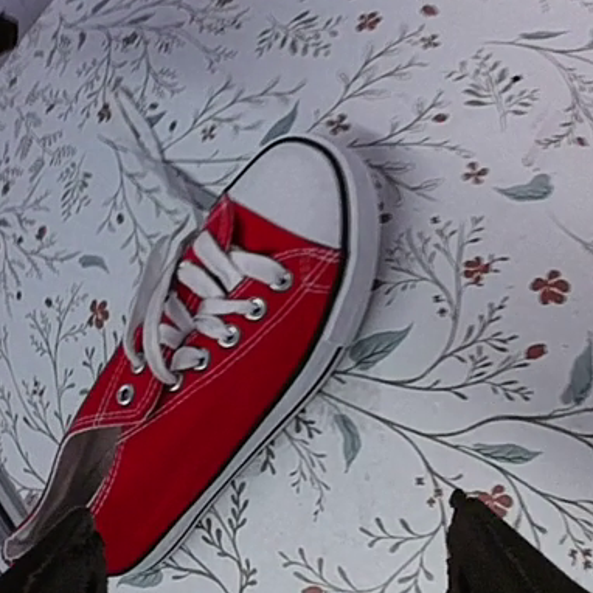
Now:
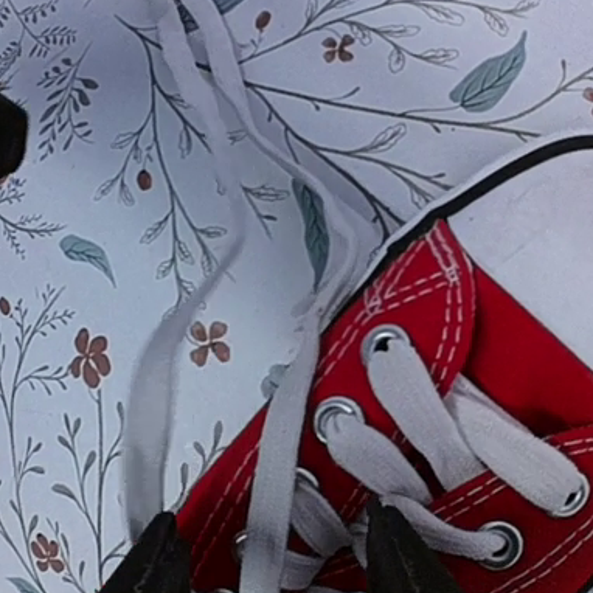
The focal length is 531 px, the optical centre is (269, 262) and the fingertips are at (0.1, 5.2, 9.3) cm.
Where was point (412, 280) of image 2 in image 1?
[212, 214]
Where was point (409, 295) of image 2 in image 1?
[210, 219]
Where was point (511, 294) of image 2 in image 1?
[248, 208]
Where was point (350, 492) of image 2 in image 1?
[193, 297]
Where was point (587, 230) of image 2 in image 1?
[274, 175]
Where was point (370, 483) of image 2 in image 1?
[199, 290]
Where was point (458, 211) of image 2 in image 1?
[233, 186]
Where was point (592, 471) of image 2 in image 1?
[291, 267]
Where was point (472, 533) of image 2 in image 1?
[241, 303]
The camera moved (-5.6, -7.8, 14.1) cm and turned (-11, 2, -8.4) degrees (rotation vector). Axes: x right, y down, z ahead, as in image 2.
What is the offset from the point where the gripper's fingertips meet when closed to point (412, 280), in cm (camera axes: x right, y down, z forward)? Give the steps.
In image 1: (212, 214)
Lens distortion: small
Without the rotation = (212, 214) rotated by (11, -2, 8.4) degrees = (206, 98)
Shift in x = 206 - 412 = -206 px
Pixels from centre = 206 - 269 = -63 px
Depth = (focal length * move right - pixels from centre * move ahead) / shift = (531 * (-5.6) - (-63) * 14.1) / (-206) = (-2973.6 - (-888.3)) / (-206) = -2085.3 / (-206) = 10.1 cm
Right of the camera = (x - centre x) * depth / focal length = (412 - 269) * 10.1 / 531 = 2.7 cm
Down from the camera = (y - centre y) * depth / focal length = (280 - 262) * 10.1 / 531 = 0.3 cm
Offset = (right, down, depth) - fingertips = (2.7, 0.3, 10.1) - (0.1, 5.2, 9.3) = (2.6, -4.9, 0.8) cm
Is that point where the fingertips would close? no
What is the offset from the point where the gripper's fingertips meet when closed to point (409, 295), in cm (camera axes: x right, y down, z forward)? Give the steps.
In image 1: (210, 219)
Lens distortion: small
Without the rotation = (210, 219) rotated by (11, -2, 8.4) degrees = (204, 103)
Shift in x = 204 - 409 = -205 px
Pixels from centre = 204 - 269 = -65 px
Depth = (focal length * move right - pixels from centre * move ahead) / shift = (531 * (-5.6) - (-65) * 14.1) / (-205) = (-2973.6 - (-916.5)) / (-205) = -2057.1 / (-205) = 10.0 cm
Right of the camera = (x - centre x) * depth / focal length = (409 - 269) * 10.0 / 531 = 2.6 cm
Down from the camera = (y - centre y) * depth / focal length = (295 - 262) * 10.0 / 531 = 0.6 cm
Offset = (right, down, depth) - fingertips = (2.6, 0.6, 10.0) - (0.1, 5.2, 9.3) = (2.5, -4.6, 0.7) cm
Is that point where the fingertips would close? no
